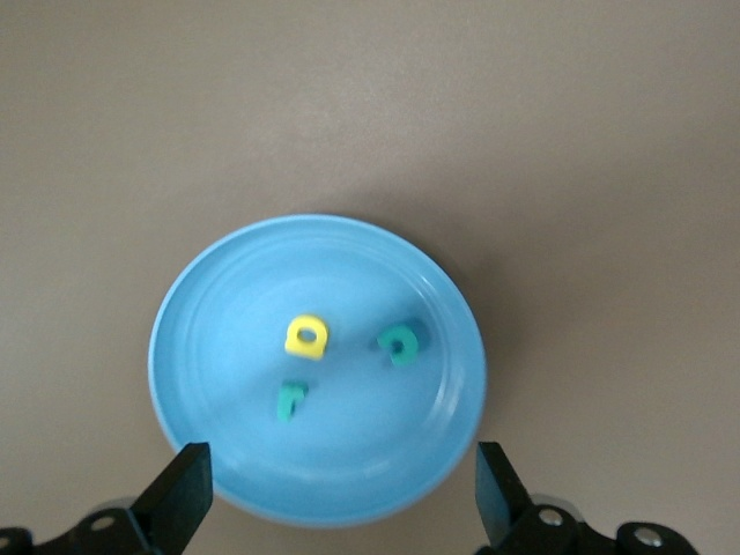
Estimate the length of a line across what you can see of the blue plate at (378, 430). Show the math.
Actual span ≈ 19.7 cm
Opposite edges: (202, 253), (435, 486)
Span in pixels = √((435 − 202)² + (486 − 253)²) = 330 px
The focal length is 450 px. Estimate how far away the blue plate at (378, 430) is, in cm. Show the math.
Depth = focal length × actual span ÷ span in pixels = 450 × 19.7 ÷ 330 = 26.9 cm
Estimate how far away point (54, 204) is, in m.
0.265
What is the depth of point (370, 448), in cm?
29.1
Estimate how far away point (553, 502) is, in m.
0.311
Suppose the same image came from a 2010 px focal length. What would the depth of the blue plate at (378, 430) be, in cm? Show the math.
Depth = focal length × actual span ÷ span in pixels = 2010 × 19.7 ÷ 330 = 120.0 cm
